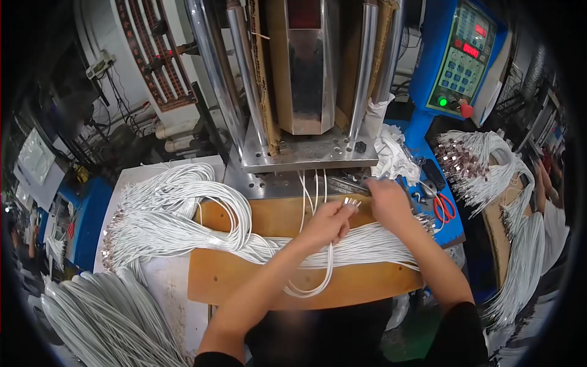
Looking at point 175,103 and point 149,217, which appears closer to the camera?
point 175,103

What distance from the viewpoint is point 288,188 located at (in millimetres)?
481

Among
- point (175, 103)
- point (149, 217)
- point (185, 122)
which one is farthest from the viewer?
point (185, 122)

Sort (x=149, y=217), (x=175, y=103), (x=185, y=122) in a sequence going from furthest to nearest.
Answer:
(x=185, y=122)
(x=149, y=217)
(x=175, y=103)

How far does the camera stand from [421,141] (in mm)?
432

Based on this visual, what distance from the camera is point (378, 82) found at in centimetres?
32.4

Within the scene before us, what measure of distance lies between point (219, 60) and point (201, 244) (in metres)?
0.379

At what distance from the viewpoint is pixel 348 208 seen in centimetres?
33.6

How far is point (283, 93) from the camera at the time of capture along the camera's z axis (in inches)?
11.17

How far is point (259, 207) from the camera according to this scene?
46.0cm

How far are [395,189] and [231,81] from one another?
0.405 metres

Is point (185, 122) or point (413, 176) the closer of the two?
point (413, 176)

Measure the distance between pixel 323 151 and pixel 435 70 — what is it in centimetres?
31.4

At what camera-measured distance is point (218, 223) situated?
423 millimetres

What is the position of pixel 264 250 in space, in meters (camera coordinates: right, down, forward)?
(-0.050, 0.132, 0.356)

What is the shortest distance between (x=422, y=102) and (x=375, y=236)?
33.0 centimetres

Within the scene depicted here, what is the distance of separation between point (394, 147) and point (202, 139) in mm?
603

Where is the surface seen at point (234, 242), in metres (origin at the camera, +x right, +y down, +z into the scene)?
(-0.113, 0.117, 0.356)

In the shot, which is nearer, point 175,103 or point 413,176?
point 175,103

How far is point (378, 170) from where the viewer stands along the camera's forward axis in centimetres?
46.1

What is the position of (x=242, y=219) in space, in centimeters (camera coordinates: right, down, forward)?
(-9.7, 7.2, 37.3)

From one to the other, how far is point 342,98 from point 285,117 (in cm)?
16.1

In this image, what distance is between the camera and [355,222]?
1.290 ft
